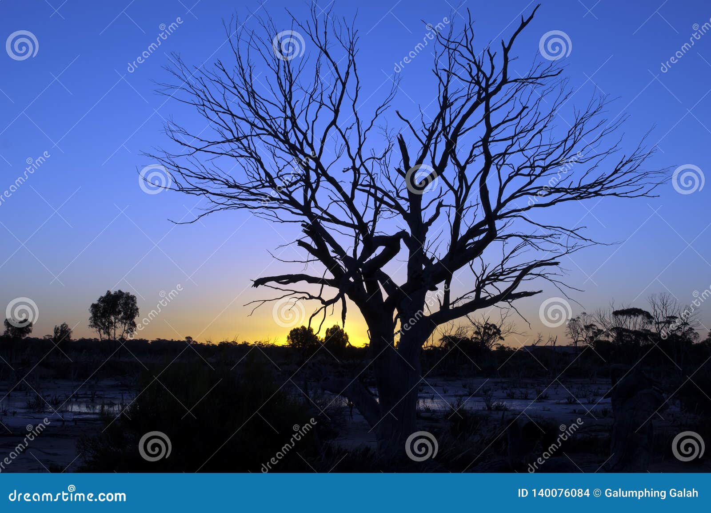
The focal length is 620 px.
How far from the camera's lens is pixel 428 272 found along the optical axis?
9.18 meters

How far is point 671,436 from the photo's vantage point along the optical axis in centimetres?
1140

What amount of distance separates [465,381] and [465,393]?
633 cm

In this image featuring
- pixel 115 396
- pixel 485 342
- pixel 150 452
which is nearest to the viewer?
pixel 150 452

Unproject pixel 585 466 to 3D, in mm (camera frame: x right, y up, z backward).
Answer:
(3584, -3262, -9625)

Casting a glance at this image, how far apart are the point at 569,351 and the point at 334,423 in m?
39.7

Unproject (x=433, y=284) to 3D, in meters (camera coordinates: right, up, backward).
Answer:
(1.23, -0.43, -9.71)

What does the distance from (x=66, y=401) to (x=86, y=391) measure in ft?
18.6

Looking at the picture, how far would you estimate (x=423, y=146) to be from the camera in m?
9.94

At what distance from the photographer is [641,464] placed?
8.15 metres

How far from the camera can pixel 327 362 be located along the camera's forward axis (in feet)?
97.2

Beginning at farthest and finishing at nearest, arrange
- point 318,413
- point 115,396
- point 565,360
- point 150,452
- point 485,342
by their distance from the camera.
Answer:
point 565,360 → point 115,396 → point 485,342 → point 318,413 → point 150,452

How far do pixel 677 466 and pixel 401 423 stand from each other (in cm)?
462

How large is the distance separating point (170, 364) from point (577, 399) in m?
16.3

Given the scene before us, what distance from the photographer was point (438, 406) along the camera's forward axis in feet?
60.0

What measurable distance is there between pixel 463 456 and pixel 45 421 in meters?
9.00

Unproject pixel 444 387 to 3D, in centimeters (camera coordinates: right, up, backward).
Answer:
(361, -534, -2514)

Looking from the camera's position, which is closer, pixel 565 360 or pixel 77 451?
pixel 77 451

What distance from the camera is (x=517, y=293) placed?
973 centimetres

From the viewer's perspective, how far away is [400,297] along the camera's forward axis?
9.45 meters

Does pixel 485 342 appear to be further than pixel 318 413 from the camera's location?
Yes

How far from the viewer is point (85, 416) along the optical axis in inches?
571

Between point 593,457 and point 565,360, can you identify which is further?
point 565,360
